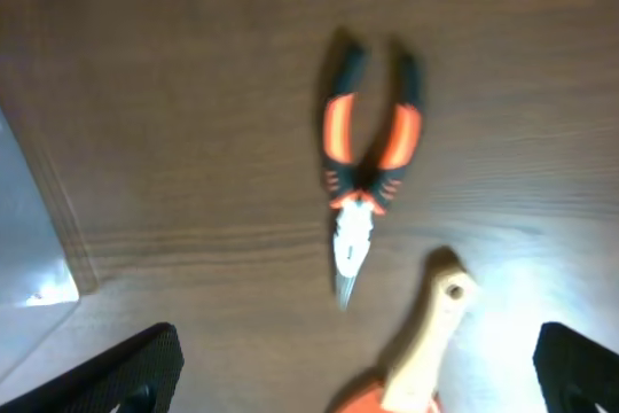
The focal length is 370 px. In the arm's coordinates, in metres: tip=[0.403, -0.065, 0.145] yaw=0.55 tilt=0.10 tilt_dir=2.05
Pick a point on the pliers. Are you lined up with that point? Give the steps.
Pliers: at (362, 201)
Where the gripper would land: (352, 189)
Gap right in the image ≈ 0.006 m
Gap up in the image ≈ -0.008 m
Image right, in the arm's axes = (cos(yaw), sin(yaw)) = (cos(0.55), sin(0.55)) = (0.853, 0.523)
Image up, in the arm's axes = (-sin(yaw), cos(yaw)) = (-0.523, 0.853)
Move = gap right * image right + gap up * image up = 0.006 * (0.853, 0.523) + (-0.008) * (-0.523, 0.853) = (0.009, -0.004) m
Target = tip + move = (0.403, -0.065) + (0.009, -0.004) = (0.412, -0.069) m
Distance to move = sqrt(0.009^2 + (-0.004)^2) = 0.010 m
Lined up (within 0.02 m)? 0.010 < 0.02, so yes
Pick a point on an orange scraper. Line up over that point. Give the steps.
Orange scraper: at (404, 395)
Where the gripper would land: (352, 189)
Gap right in the image ≈ 0.039 m
Gap up in the image ≈ -0.160 m
Image right, in the arm's axes = (cos(yaw), sin(yaw)) = (cos(0.55), sin(0.55)) = (0.853, 0.523)
Image up, in the arm's axes = (-sin(yaw), cos(yaw)) = (-0.523, 0.853)
Move = gap right * image right + gap up * image up = 0.039 * (0.853, 0.523) + (-0.160) * (-0.523, 0.853) = (0.117, -0.116) m
Target = tip + move = (0.403, -0.065) + (0.117, -0.116) = (0.520, -0.181) m
Distance to move = sqrt(0.117^2 + (-0.116)^2) = 0.165 m
Lined up before the move (within 0.02 m)? 0.165 >= 0.02, so no
